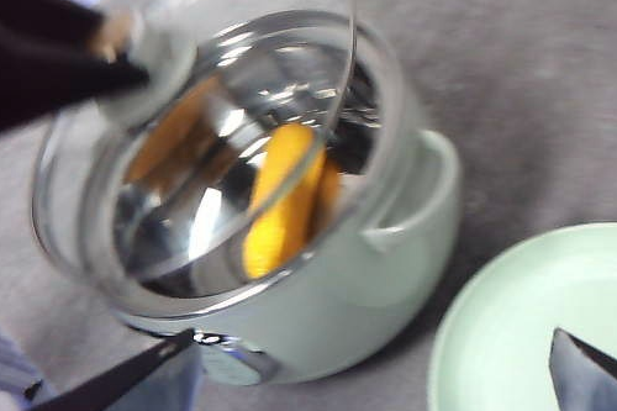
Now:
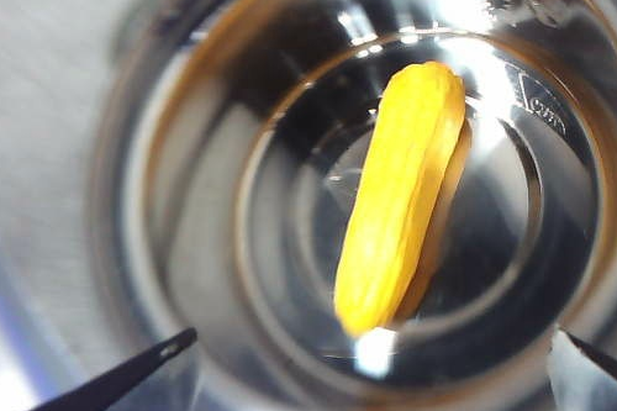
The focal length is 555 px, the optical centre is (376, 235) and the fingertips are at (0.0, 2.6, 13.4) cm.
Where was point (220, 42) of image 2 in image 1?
[168, 128]
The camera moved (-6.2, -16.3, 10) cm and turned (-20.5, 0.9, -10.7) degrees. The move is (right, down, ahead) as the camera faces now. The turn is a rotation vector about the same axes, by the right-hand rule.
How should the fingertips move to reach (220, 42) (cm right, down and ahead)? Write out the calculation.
Same point in image 1: (168, 128)
Lens distortion: small
With the camera's turn undone = (168, 128) rotated by (20.5, -0.9, 10.7) degrees = (171, -152)
Shift in y = -152 - 42 = -194 px
Pixels from centre = -152 - 235 = -387 px
Depth = (focal length * move down - pixels from centre * move ahead) / shift = (555 * (-16.3) - (-387) * 10) / (-194) = (-9046.5 - (-3870)) / (-194) = -5176.5 / (-194) = 26.7 cm
Right of the camera = (x - centre x) * depth / focal length = (220 - 376) * 26.7 / 555 = -7.5 cm
Down from the camera = (y - centre y) * depth / focal length = (42 - 235) * 26.7 / 555 = -9.3 cm
Offset = (right, down, depth) - fingertips = (-7.5, -9.3, 26.7) - (0.0, 2.6, 13.4) = (-7.5, -11.9, 13.3) cm
Would the fingertips close on that exact spot? no
